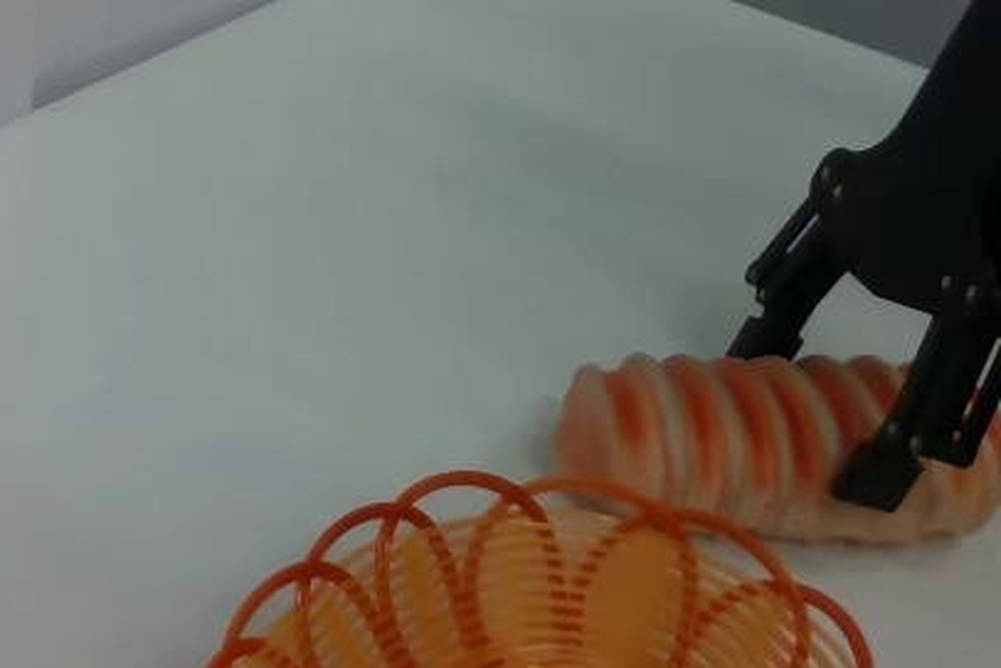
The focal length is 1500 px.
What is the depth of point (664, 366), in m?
0.455
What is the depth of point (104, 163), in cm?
58.7
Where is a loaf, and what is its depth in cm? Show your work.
Pixel: (701, 432)
Edges: (788, 363), (788, 541)
Apparent span = 541 - 363 = 178 px
Physical span ~ 5.3 cm
Depth = focal length * physical span / apparent span = 1500 * 5.3 / 178 = 44.7 cm
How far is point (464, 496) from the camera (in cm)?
45.1
